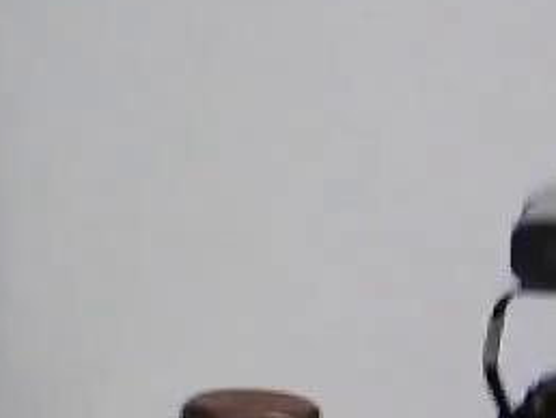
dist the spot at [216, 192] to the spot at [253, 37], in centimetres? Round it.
Estimated: 11 centimetres.
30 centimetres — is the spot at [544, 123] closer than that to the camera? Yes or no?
No
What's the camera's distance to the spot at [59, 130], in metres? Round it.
It's about 0.76 metres away.
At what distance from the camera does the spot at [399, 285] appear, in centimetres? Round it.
68 centimetres.
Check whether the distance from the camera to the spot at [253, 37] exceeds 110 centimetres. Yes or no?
No
